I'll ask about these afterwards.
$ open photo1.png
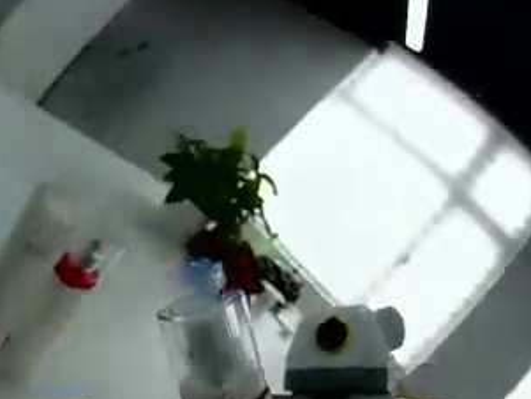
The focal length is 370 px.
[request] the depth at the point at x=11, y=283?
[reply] It's about 20cm away.
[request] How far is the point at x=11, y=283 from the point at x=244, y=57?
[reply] Approximately 289cm.
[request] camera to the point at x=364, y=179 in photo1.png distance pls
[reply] I'd say 242cm.
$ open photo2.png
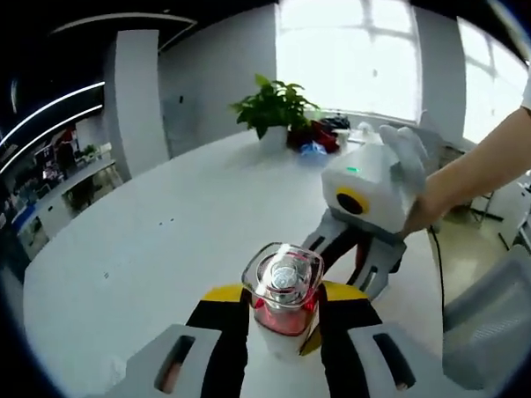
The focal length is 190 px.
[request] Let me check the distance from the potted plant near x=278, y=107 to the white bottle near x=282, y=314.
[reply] 79cm
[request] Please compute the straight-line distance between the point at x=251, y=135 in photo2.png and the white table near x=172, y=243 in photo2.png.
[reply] Approximately 111cm.
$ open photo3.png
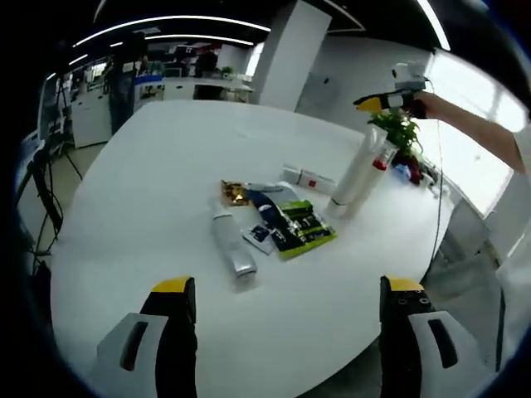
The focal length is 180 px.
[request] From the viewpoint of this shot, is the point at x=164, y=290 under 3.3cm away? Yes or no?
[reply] no
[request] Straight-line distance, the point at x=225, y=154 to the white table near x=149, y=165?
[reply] approx 18cm
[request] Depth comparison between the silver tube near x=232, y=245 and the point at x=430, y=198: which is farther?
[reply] I'd go with the point at x=430, y=198.
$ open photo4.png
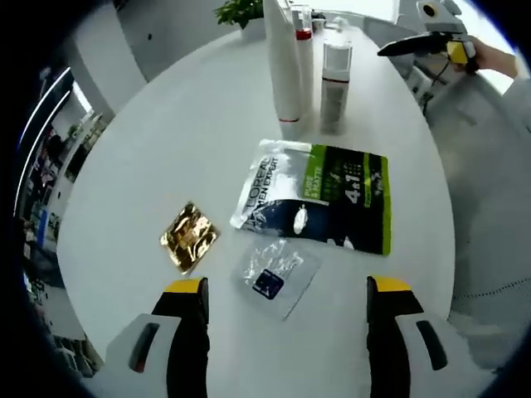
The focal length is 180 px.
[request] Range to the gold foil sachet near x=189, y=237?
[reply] Looks like 17cm.
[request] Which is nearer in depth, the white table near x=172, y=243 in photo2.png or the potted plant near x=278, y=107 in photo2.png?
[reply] That's the white table.
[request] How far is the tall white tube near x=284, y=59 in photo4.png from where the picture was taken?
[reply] About 11cm.
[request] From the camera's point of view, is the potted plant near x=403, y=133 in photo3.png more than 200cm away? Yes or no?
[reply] no
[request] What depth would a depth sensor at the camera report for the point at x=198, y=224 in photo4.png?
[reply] 18cm, roughly.
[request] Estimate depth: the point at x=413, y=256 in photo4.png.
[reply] It's 14cm away.
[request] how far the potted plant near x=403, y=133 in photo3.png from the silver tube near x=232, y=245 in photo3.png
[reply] Estimated: 110cm.
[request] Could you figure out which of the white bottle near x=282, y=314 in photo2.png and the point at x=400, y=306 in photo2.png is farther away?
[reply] the point at x=400, y=306 in photo2.png
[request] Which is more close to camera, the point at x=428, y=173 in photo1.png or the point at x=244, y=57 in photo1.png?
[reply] The point at x=428, y=173 in photo1.png is in front.
